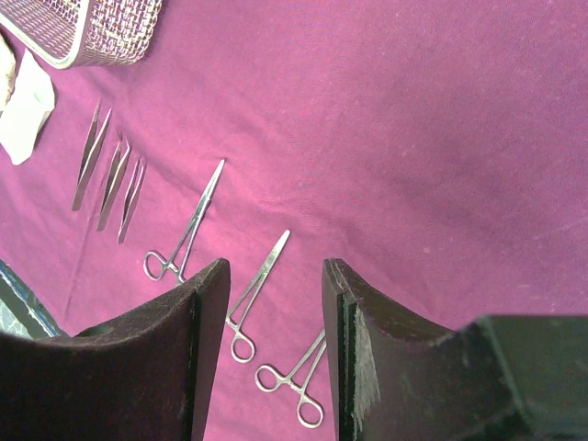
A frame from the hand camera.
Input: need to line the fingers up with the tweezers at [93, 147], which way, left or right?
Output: Left.
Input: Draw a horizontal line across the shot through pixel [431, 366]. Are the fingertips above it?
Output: Yes.
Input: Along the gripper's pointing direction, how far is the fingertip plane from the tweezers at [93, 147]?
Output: About 21 centimetres.
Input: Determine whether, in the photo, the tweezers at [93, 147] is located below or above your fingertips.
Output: Above.
